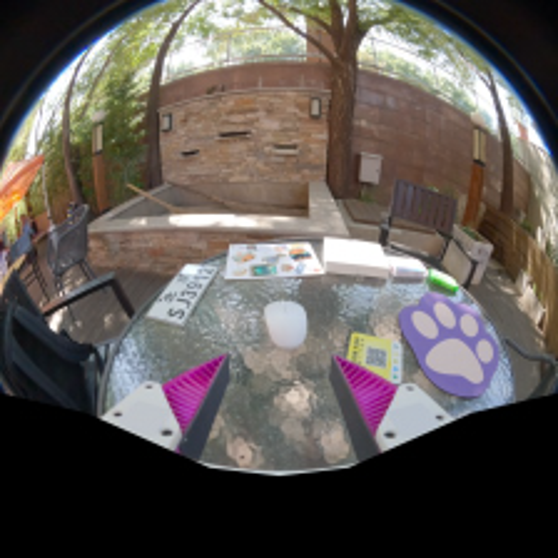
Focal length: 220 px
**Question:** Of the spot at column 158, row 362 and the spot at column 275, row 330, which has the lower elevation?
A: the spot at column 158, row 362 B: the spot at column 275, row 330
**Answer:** A

